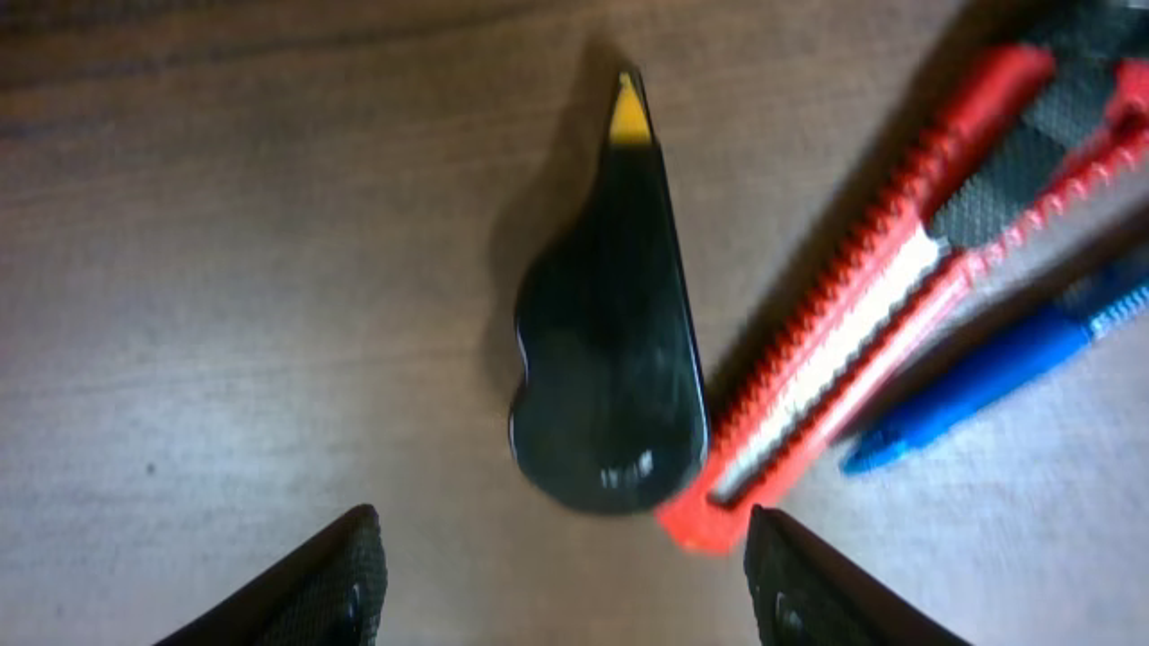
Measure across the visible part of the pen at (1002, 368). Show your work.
Actual size ≈ 1.1 cm
Opposite edges: (987, 343), (1016, 389)
Size in the image = √((1016 − 987)² + (389 − 343)²) = 54 px
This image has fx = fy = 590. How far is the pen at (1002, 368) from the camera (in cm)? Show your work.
Depth = focal length × actual size ÷ size in the image = 590 × 1.1 ÷ 54 = 12.0 cm
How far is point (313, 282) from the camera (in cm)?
14.2
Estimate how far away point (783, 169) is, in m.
0.120
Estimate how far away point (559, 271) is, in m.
0.121
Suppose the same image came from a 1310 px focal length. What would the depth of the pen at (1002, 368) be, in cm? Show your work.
Depth = focal length × actual size ÷ size in the image = 1310 × 1.1 ÷ 54 = 26.7 cm
